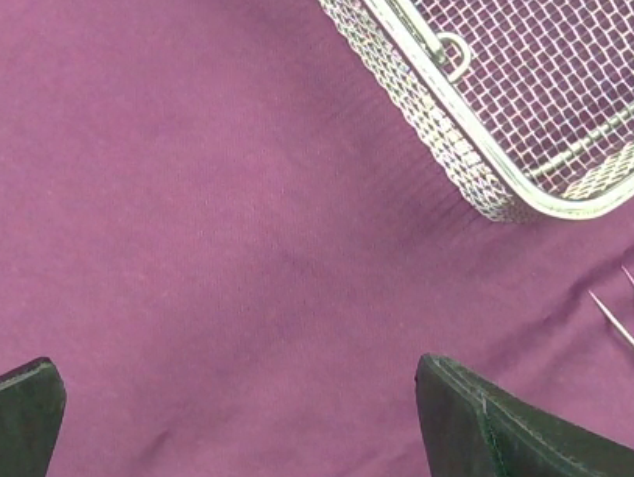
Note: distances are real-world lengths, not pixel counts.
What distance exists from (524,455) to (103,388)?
0.217 meters

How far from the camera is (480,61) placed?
10.99 inches

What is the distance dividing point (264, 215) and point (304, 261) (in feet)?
0.088

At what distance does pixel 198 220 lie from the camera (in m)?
0.271

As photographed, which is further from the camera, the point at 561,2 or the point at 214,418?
the point at 561,2

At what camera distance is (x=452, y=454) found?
0.123 meters

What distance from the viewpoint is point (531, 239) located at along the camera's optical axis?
0.276 meters

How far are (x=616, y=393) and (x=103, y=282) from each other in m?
0.232

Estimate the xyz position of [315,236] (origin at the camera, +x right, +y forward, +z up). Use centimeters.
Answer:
(-0.1, 27.2, 0.1)

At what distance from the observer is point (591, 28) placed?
0.282 metres

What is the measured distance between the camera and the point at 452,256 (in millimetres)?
274

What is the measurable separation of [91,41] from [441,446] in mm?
234

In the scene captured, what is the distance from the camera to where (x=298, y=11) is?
27.9cm

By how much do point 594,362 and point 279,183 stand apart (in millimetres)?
159

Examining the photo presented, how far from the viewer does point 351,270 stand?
10.70 inches

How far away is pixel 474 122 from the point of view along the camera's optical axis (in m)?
0.213

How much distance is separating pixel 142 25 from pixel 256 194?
0.091m

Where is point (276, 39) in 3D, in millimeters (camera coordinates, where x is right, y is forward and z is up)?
(-18, 278, 87)

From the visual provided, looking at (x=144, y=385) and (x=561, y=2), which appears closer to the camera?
(x=144, y=385)

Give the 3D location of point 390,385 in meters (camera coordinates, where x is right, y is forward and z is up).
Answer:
(0.032, 0.268, -0.065)
